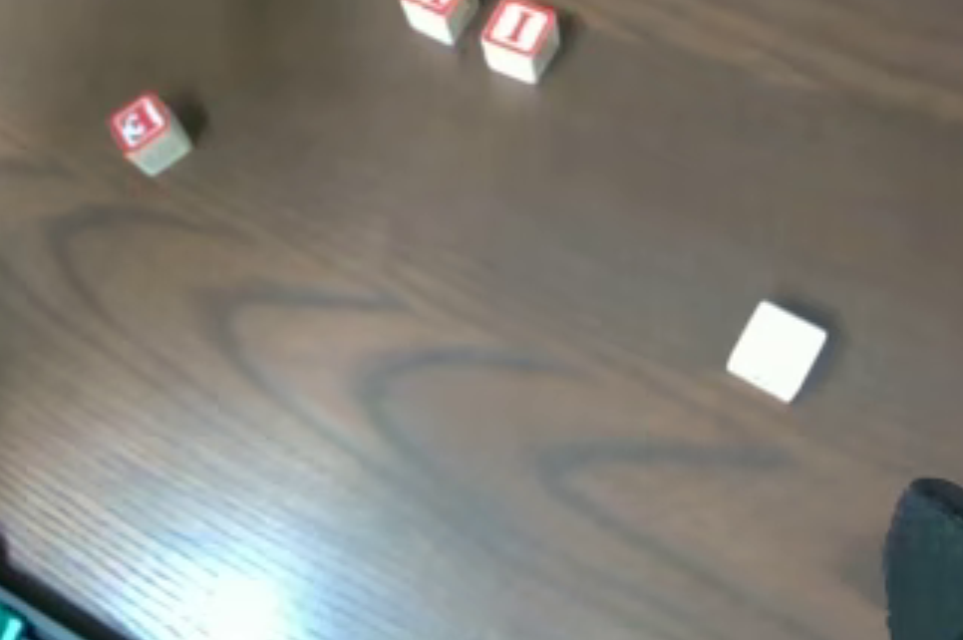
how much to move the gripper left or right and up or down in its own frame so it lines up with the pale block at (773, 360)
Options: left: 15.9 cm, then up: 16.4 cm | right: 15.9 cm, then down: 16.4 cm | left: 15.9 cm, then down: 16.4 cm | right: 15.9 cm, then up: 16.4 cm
right: 15.9 cm, then down: 16.4 cm
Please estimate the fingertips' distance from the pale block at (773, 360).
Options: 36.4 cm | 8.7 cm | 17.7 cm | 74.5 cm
36.4 cm
